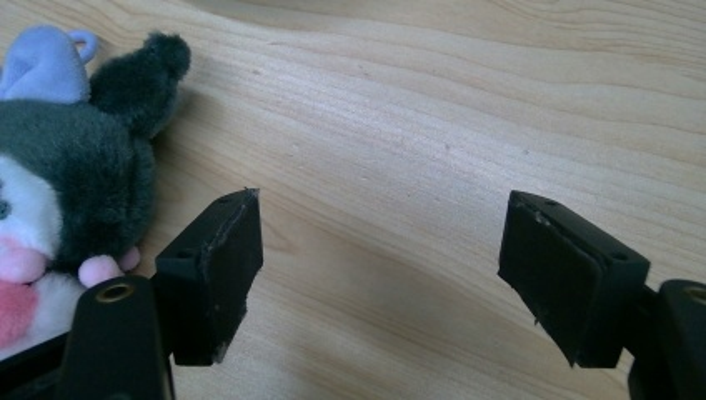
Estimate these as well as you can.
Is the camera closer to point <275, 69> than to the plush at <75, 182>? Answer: No
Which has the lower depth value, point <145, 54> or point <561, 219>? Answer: Point <561, 219>
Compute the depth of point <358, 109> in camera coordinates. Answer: 15.2 cm
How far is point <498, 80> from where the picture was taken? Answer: 15.5 cm
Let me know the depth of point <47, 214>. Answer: 9.6 cm
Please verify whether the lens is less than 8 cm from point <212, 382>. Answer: No
